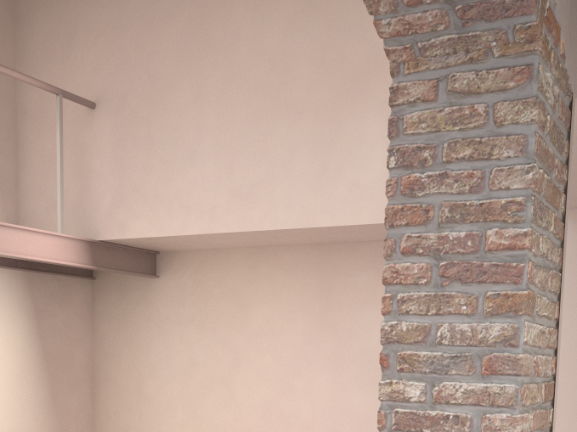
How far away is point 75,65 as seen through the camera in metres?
6.17

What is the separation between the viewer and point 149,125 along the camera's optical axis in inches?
226

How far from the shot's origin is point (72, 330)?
21.3ft

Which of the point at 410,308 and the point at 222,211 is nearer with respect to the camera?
the point at 410,308

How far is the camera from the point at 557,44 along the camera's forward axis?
7.24 ft

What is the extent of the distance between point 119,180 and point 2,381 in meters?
1.76

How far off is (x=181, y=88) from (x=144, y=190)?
0.72 m

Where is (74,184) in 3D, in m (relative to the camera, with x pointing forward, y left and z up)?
(6.04, 1.58, 0.21)

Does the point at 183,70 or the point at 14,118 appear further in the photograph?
the point at 14,118

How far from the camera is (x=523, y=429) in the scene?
6.30 feet

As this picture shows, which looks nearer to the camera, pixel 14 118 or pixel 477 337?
pixel 477 337

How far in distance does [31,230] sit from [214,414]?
1.90 m

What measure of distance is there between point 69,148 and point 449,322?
4.61m

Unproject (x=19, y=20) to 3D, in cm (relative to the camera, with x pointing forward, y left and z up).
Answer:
(652, 202, 140)

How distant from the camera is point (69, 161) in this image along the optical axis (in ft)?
20.0

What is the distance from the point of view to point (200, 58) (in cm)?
559

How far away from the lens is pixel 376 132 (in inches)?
191

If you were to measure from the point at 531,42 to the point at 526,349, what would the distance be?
0.75m

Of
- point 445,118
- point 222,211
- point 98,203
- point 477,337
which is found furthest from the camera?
point 98,203

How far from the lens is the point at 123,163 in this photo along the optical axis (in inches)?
229

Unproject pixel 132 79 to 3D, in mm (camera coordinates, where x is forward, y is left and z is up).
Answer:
(5870, 1076, 901)

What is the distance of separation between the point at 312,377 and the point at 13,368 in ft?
7.64

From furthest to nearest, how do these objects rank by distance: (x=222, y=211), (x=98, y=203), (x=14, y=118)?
(x=14, y=118) > (x=98, y=203) > (x=222, y=211)
